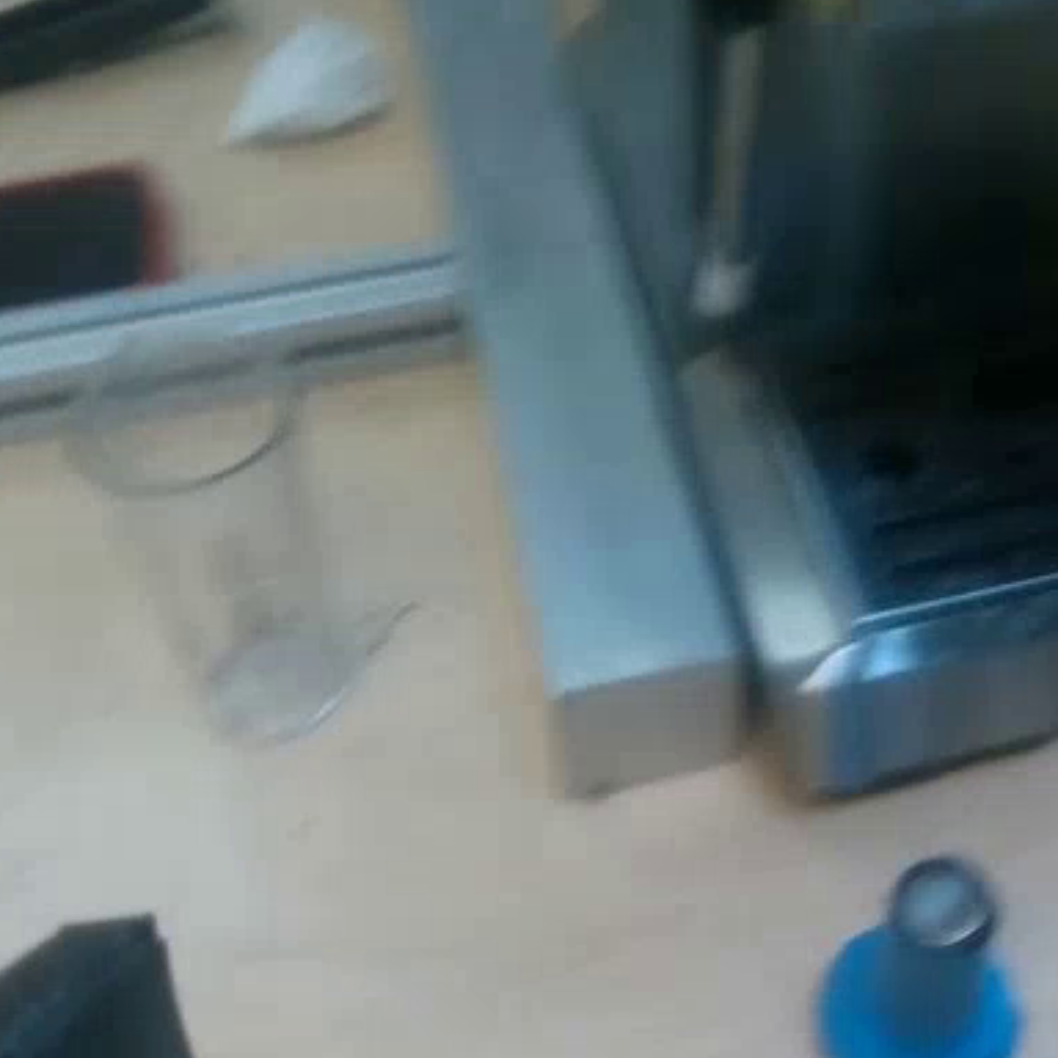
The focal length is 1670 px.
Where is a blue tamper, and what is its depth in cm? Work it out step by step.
Location: (916, 1009)
Edges: (820, 1013), (1003, 973)
Apparent size = √((1003 − 820)² + (1013 − 973)²) = 187 px
Physical size ≈ 4.7 cm
Distance = focal length × physical size ÷ apparent size = 1670 × 4.7 ÷ 187 = 42.0 cm
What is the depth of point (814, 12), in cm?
42.2
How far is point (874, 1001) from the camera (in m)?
0.415
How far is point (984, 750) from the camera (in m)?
0.481
